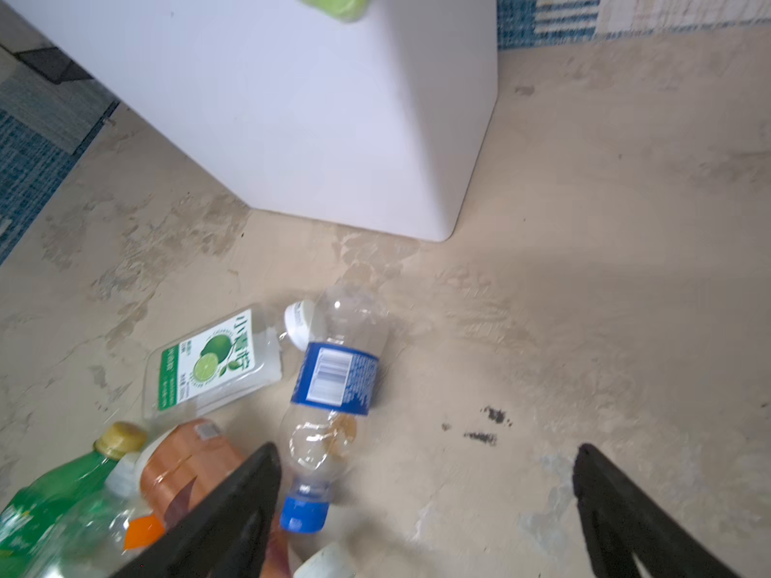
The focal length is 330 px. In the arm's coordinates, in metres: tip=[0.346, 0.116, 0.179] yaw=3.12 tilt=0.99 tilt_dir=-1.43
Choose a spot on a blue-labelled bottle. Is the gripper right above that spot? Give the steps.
Blue-labelled bottle: at (322, 428)
Spot straight below the gripper: (480, 472)
Offset right in the picture ~ -0.097 m
Offset up in the picture ~ 0.025 m
Picture right, in the arm's axes = (cos(yaw), sin(yaw)) = (cos(3.12), sin(3.12)) = (-1.000, 0.022)
Picture up, in the arm's axes = (-sin(yaw), cos(yaw)) = (-0.022, -1.000)
Move = offset right * picture right + offset up * picture up = -0.097 * (-1.000, 0.022) + 0.025 * (-0.022, -1.000) = (0.096, -0.027) m
New position = tip + move = (0.346, 0.116) + (0.096, -0.027) = (0.442, 0.089) m
Length of the move = sqrt(0.096**2 + (-0.027)**2) = 0.100 m
Lined up (within 0.02 m)? 0.100 >= 0.02, so no
